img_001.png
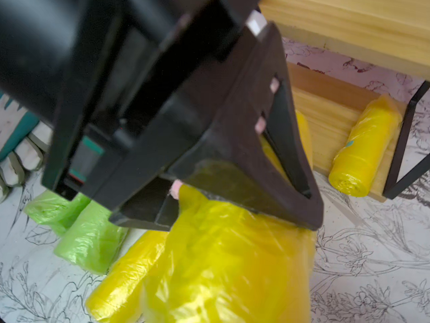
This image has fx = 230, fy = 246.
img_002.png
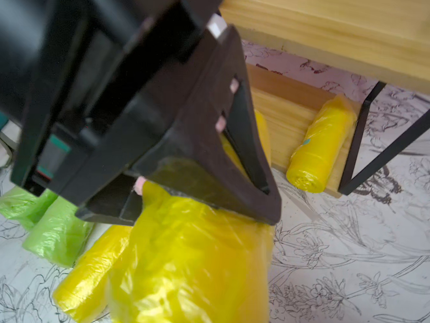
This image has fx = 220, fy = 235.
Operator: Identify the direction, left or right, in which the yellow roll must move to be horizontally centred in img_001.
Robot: left
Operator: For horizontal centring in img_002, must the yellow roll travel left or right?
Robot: left
